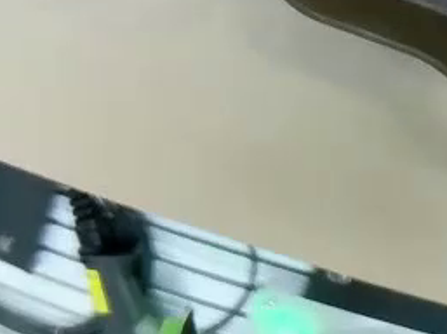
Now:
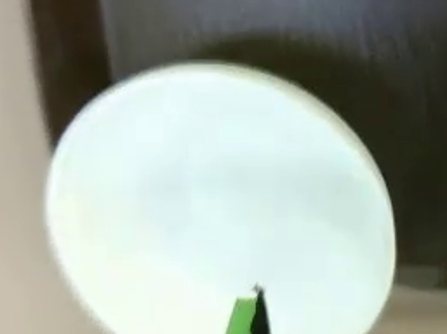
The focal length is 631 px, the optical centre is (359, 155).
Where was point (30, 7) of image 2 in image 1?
out of view
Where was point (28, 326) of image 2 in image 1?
out of view
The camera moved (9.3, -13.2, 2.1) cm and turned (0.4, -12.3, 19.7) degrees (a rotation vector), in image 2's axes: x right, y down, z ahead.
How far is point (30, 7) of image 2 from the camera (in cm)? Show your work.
Match in image 1: out of view, so can't triangulate
Estimated depth: about 19.2 cm
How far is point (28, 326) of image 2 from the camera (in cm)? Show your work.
Match in image 1: out of view, so can't triangulate
Estimated depth: about 28.4 cm
